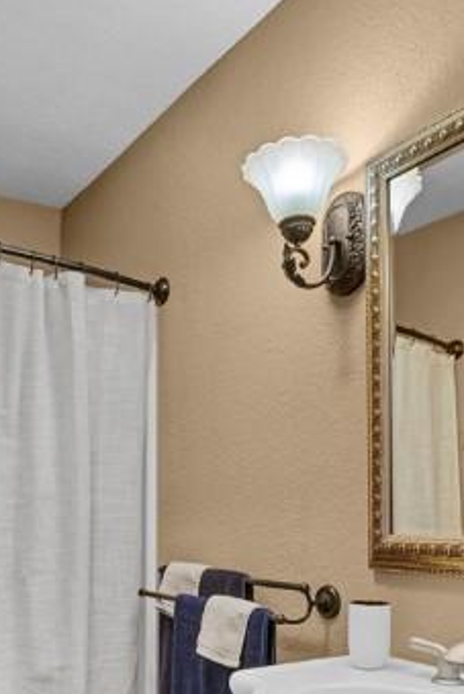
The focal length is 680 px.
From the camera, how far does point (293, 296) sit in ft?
5.50

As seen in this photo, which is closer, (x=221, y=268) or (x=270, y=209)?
(x=270, y=209)

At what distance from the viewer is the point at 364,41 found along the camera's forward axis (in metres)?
1.62

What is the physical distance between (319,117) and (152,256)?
0.72 m

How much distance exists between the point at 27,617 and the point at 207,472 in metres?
0.62

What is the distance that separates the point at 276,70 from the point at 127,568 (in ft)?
4.34

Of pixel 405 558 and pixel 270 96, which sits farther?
pixel 270 96

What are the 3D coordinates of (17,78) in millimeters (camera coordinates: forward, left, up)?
(2058, 599, 701)

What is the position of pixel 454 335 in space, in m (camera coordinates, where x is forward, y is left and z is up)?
(1.30, -0.39, 0.00)

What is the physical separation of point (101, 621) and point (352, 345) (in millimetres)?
1020

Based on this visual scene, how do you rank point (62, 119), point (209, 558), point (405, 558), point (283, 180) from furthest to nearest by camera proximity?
point (62, 119), point (209, 558), point (283, 180), point (405, 558)

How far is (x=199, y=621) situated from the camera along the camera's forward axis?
60.0 inches

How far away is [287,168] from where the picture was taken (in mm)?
1506

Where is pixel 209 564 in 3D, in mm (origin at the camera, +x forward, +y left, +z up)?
(1780, 60, -597)

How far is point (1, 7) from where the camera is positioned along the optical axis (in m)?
1.82

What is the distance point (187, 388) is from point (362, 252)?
686mm

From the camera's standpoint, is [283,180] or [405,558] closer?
[405,558]

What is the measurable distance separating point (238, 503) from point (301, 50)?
1057 mm

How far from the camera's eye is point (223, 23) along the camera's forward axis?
192 centimetres

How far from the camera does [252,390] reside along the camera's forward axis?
5.72 feet

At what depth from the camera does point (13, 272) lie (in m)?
1.83

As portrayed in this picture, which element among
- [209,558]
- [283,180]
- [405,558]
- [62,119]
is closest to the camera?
[405,558]

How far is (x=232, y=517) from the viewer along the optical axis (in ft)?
5.69
